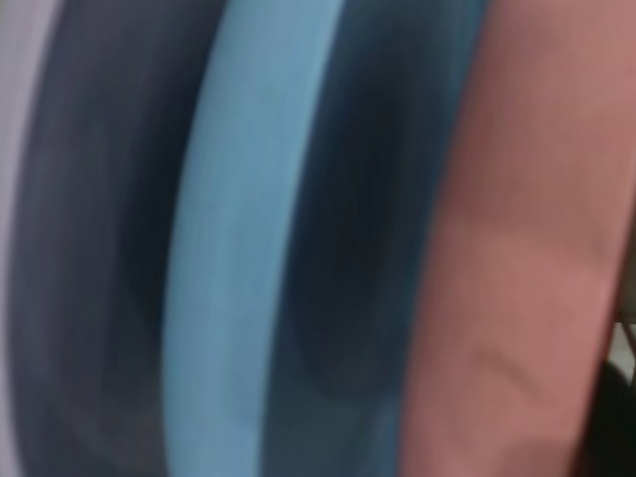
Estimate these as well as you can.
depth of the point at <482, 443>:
89 millimeters.
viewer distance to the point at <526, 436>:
87 millimeters.
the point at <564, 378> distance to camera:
85 millimeters.
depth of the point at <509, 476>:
88 millimeters.
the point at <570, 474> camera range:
86 millimeters.
